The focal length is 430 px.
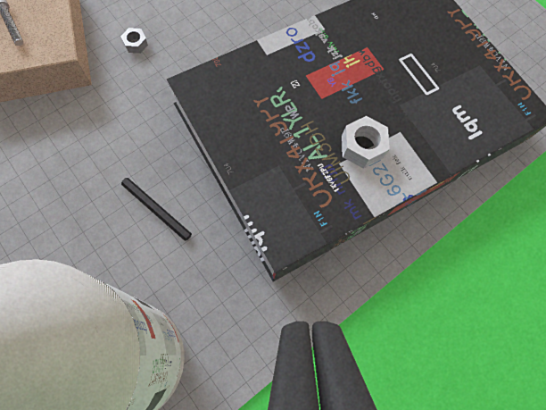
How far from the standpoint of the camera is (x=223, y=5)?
1.125ft

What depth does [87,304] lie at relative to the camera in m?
0.13

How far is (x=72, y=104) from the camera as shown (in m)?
0.31

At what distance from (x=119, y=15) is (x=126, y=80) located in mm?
62

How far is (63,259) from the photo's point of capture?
0.27 meters

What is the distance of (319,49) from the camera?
29.7cm

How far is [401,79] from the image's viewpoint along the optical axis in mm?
293

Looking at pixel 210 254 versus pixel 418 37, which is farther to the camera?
pixel 418 37

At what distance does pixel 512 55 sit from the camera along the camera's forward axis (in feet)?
1.12

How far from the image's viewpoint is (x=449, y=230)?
29.1 cm

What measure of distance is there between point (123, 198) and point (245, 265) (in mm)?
94

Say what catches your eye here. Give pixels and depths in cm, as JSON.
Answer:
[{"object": "box", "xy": [39, 29], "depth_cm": 29.1}, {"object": "book", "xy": [338, 79], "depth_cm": 29.0}, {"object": "bolt", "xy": [8, 20], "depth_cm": 28.3}, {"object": "bottle", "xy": [52, 355], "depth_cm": 11.0}, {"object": "nut", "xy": [370, 133], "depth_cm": 27.1}]

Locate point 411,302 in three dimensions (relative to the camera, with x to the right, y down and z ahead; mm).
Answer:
(88, 62, 277)

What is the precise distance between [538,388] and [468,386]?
0.04 metres

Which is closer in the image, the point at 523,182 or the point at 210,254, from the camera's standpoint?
the point at 210,254

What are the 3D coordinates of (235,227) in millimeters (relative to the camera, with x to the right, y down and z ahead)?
(-25, 15, 284)

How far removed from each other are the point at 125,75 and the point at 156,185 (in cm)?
9.3
